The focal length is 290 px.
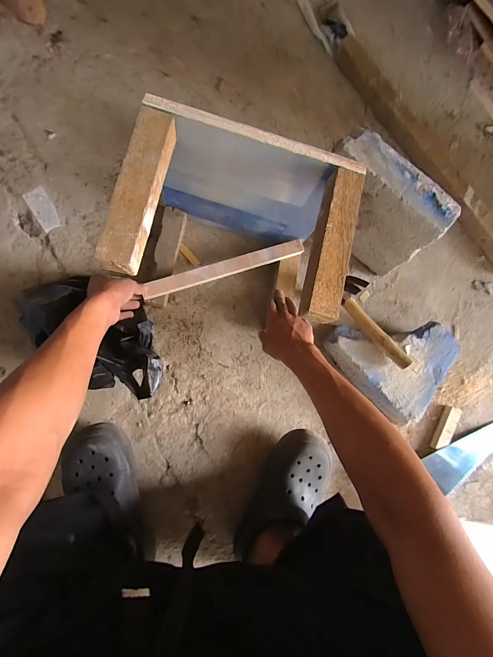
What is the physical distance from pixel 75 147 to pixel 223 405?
23.86 inches

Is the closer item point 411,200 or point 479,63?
point 411,200

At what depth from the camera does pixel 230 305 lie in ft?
2.045

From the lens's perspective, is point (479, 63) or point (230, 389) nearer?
point (230, 389)

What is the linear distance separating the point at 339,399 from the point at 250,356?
0.921 feet

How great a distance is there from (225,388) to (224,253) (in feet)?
0.948

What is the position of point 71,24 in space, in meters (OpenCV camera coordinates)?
(-0.376, -0.653, 0.632)

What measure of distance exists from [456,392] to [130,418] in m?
0.718

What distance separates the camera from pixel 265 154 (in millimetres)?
397

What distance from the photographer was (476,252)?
734 mm

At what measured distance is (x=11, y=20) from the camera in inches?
24.26

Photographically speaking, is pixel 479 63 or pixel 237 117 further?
pixel 479 63

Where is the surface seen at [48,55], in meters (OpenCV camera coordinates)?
(-0.416, -0.573, 0.617)

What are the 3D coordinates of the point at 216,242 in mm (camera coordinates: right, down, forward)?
(-66, -186, 635)

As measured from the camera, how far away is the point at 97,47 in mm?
637

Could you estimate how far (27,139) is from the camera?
0.590m

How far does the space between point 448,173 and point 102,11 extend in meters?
0.863

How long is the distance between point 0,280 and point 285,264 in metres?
0.542

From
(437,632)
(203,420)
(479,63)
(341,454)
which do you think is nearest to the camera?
(437,632)

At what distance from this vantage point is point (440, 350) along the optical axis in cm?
60.4

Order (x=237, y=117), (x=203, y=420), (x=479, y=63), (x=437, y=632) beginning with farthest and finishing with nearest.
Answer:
(x=479, y=63)
(x=237, y=117)
(x=203, y=420)
(x=437, y=632)

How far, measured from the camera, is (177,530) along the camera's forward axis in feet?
1.827

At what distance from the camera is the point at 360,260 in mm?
670
